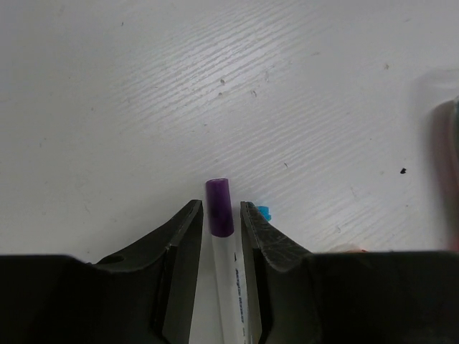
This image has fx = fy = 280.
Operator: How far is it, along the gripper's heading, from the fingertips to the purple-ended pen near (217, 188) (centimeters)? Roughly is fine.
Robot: It's 1 cm.
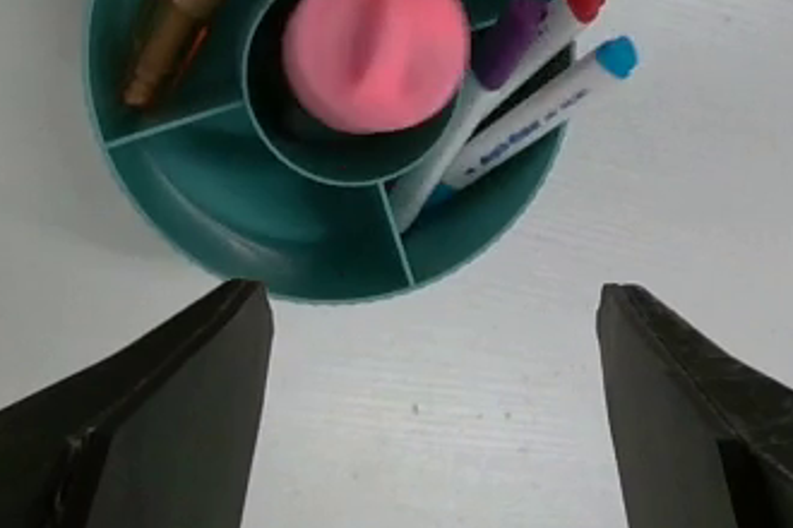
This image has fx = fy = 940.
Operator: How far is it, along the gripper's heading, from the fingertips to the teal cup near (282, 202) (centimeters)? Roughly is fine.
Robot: It's 12 cm.
